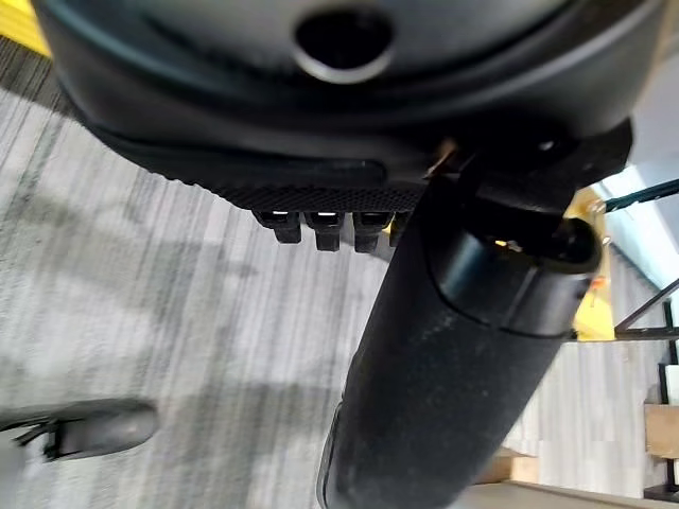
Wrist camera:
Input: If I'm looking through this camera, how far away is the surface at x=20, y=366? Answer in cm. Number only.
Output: 39.8
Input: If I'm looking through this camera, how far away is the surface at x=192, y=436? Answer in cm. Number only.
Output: 49.4
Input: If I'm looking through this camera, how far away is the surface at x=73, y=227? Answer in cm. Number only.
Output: 44.2
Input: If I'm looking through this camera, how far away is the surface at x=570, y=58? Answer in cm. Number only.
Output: 4.1
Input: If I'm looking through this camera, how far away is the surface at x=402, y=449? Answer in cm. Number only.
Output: 7.9
